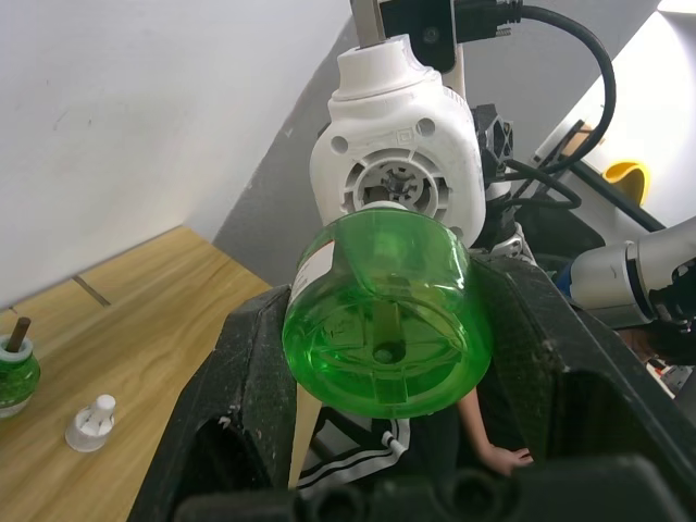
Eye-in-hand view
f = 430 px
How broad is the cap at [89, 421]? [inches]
1.0 in.
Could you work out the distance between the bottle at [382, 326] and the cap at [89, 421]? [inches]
11.0 in.
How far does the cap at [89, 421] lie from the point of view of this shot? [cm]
27.8 cm.
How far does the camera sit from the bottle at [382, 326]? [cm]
8.6 cm.
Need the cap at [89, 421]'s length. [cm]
4.1 cm.
